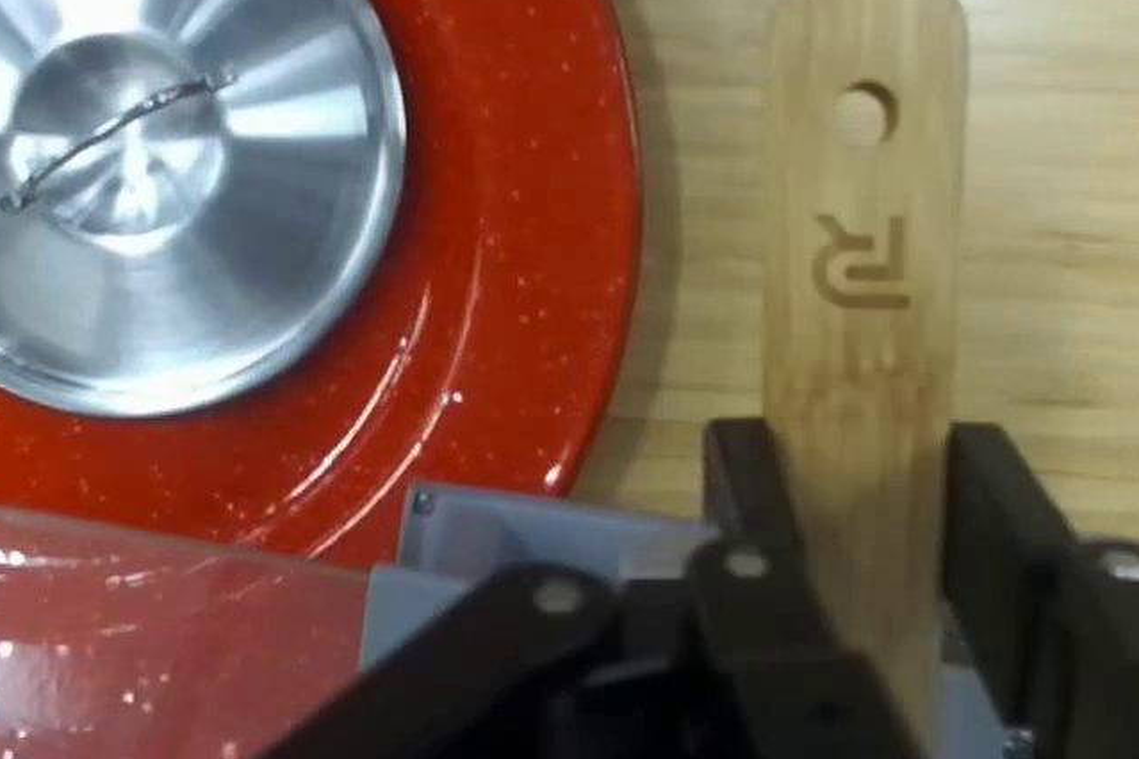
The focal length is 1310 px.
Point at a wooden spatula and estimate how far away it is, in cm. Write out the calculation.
Position in the image: (867, 48)
Opposite edges: (764, 352), (952, 361)
Size in the image = √((952 − 764)² + (361 − 352)²) = 188 px
Actual size ≈ 2.3 cm
Depth = focal length × actual size / size in the image = 1310 × 2.3 / 188 = 16.0 cm
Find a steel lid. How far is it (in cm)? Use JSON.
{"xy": [113, 54], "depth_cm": 28.1}
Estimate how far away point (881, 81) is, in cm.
15.5
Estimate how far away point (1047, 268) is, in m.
0.29
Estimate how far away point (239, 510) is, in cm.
29.6
